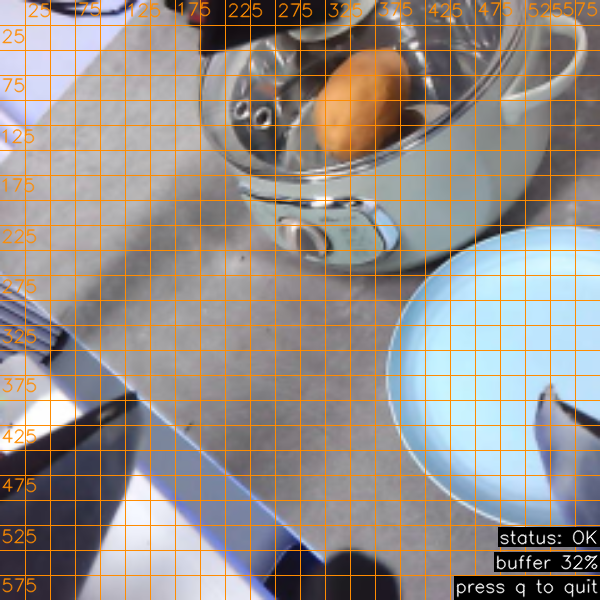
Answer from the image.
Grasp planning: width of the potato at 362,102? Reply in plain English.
Just about 2.5 inches.

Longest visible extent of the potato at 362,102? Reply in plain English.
Roughly 3.7 inches.

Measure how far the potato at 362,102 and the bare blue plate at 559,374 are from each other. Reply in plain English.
Around 9.3 inches, point to point.

